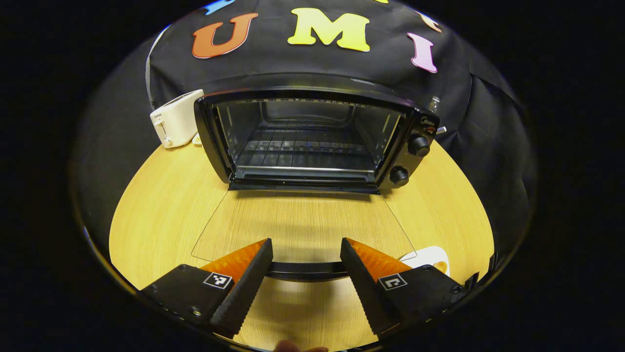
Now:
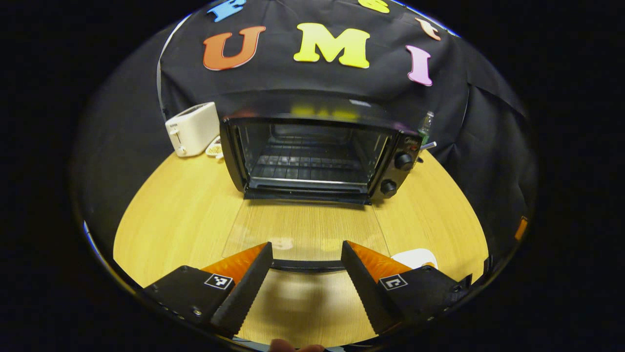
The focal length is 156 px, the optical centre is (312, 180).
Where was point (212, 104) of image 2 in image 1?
[199, 91]
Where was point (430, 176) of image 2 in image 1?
[438, 164]
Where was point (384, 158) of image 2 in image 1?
[395, 142]
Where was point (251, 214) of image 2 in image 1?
[238, 209]
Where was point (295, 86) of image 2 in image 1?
[289, 68]
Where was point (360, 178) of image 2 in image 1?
[365, 164]
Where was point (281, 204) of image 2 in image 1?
[274, 196]
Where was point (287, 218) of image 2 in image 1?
[281, 213]
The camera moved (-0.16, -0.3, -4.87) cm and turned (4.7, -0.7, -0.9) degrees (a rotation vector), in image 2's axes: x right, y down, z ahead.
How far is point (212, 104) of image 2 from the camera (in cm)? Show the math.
Same point in image 1: (199, 91)
Lens distortion: too large to triangulate
Depth: about 42.5 cm
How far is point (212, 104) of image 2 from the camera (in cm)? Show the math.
Same point in image 1: (199, 91)
Lens distortion: too large to triangulate
Depth: about 42.6 cm
